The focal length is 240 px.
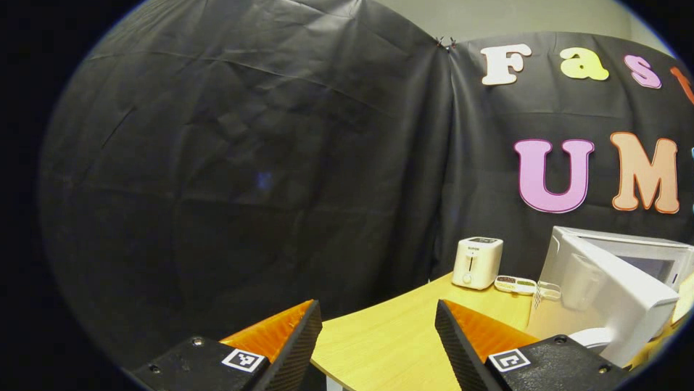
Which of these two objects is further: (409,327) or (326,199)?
(326,199)

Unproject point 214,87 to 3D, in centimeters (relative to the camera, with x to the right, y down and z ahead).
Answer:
(-32.7, -29.0, 43.0)

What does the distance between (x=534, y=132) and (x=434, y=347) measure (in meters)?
0.864

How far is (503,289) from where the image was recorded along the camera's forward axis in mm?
525

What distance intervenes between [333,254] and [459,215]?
0.548m

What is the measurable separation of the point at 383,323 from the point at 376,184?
44.6 centimetres

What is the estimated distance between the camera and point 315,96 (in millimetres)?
576

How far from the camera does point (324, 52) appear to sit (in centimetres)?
58.0

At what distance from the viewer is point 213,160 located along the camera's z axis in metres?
0.451

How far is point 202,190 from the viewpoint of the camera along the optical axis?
1.442ft

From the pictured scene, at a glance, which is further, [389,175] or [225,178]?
[389,175]

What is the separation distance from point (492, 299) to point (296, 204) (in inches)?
23.65

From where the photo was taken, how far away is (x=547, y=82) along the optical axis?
56.6cm

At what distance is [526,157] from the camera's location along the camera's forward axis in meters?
0.652

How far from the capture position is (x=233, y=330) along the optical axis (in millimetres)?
447

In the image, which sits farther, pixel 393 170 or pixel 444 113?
pixel 444 113

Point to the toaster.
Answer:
(477, 262)

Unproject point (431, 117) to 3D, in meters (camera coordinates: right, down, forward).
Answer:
(0.341, -0.369, 0.861)
